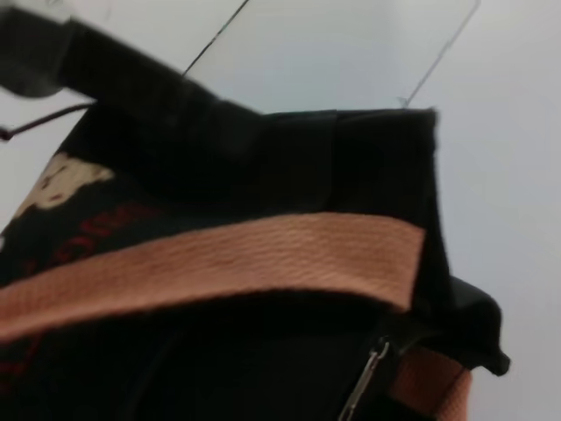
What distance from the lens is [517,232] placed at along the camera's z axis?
53.6 cm

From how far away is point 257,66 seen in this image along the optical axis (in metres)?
0.825

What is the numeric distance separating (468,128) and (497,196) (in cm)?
9.9

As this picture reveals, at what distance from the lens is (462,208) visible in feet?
1.885

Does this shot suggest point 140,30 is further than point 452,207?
Yes

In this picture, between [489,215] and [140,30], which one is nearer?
[489,215]

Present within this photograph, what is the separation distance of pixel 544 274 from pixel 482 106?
0.218 m

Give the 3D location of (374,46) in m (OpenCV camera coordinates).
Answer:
(0.122, -0.228, 0.739)

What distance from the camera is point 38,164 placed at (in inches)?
31.44

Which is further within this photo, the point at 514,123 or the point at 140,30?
the point at 140,30

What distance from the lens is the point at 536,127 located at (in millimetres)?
581

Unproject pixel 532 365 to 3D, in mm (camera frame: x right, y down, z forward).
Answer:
(216, 135, 472)

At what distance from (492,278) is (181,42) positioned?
0.613 m

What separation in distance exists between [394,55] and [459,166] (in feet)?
0.662

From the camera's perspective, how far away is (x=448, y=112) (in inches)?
25.26

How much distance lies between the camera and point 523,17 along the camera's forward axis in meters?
0.654

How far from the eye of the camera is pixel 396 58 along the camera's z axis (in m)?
0.711
